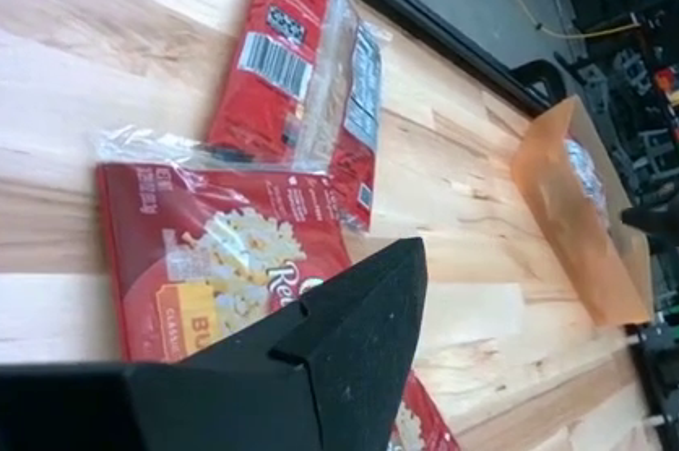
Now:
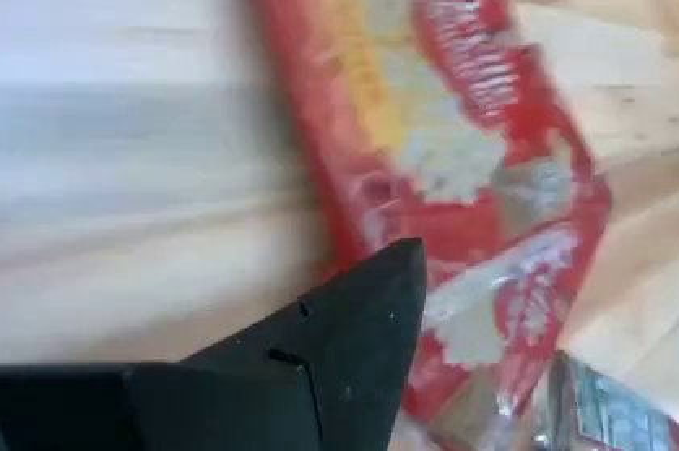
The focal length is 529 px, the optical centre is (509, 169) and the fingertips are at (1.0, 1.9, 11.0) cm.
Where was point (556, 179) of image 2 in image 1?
[401, 447]
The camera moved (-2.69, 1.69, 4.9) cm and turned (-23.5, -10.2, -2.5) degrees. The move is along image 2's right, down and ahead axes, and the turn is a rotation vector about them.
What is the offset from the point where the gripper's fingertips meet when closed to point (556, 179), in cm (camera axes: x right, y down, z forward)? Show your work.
Match in image 1: (401, 447)
Lens distortion: small
Without the rotation = (401, 447) rotated by (23.5, 10.2, 2.5) degrees = (498, 203)
Parallax in x = 498 - 556 = -58 px
Pixels from centre = 498 - 509 = -11 px
Depth = (focal length * move right - pixels from centre * move ahead) / parallax = (529 * (-2.69) - (-11) * 4.9) / (-58) = (-1423.01 - (-53.9)) / (-58) = -1369.11 / (-58) = 23.6 cm
Right of the camera = (x - centre x) * depth / focal length = (556 - 509) * 23.6 / 529 = 2.1 cm
Down from the camera = (y - centre y) * depth / focal length = (179 - 169) * 23.6 / 529 = 0.4 cm
Offset = (right, down, depth) - fingertips = (2.1, 0.4, 23.6) - (1.0, 1.9, 11.0) = (1.1, -1.5, 12.6) cm
Is that point where the fingertips would close? no
